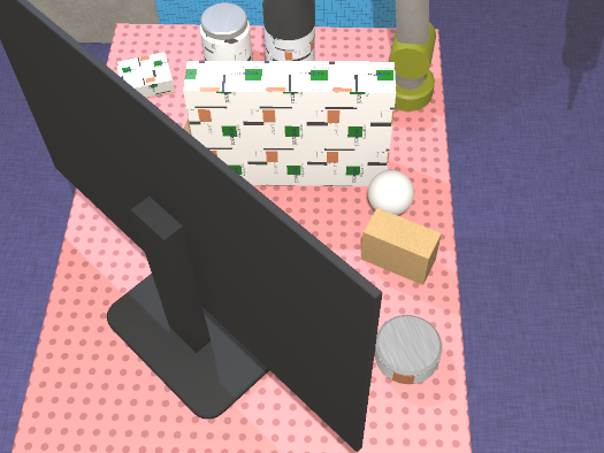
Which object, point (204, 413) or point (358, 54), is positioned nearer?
point (204, 413)

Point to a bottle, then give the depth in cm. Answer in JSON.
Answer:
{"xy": [289, 7], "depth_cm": 114.5}

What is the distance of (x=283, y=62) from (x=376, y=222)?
9.74 inches

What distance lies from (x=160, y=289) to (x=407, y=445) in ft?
1.171

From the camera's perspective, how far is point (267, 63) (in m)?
1.084

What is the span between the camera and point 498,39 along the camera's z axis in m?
2.595

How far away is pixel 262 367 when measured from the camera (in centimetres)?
105.2

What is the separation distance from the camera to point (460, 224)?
220.1 centimetres

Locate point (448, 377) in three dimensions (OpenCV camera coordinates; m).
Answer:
(0.188, 0.194, 1.050)

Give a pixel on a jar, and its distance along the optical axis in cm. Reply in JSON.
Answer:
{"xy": [226, 33], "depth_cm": 126.0}

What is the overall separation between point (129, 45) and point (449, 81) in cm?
133.6

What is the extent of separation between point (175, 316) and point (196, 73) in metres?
0.320

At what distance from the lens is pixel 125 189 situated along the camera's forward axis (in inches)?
36.55

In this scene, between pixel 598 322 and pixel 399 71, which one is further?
pixel 598 322

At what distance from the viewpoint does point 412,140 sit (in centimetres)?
127.1

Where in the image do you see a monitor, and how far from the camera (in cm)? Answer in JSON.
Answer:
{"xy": [195, 239], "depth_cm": 85.3}

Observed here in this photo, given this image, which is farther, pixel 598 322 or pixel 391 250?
pixel 598 322

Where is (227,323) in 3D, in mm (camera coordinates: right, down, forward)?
(-88, 115, 965)

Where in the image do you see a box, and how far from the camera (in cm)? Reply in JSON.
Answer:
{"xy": [399, 245], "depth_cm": 108.0}

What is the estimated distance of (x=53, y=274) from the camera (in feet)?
7.008

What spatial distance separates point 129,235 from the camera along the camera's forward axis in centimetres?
105.1
